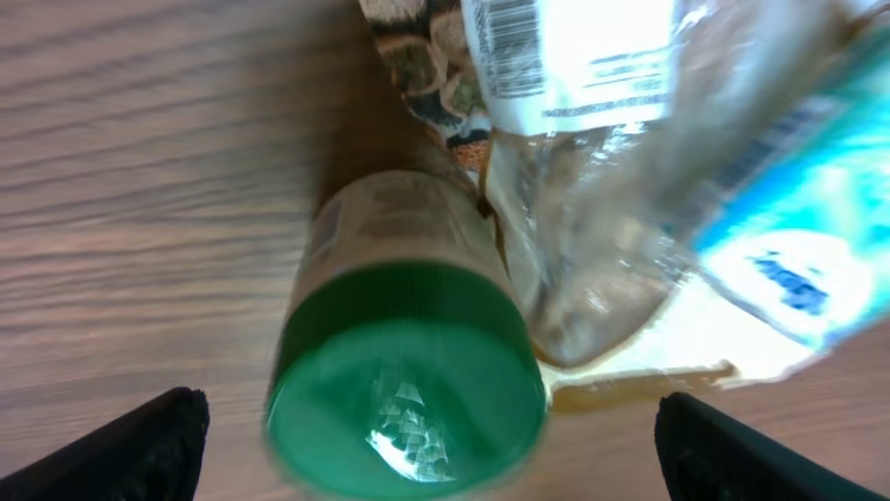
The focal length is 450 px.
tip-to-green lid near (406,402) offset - left 0.007 m, up 0.002 m and forward 0.001 m
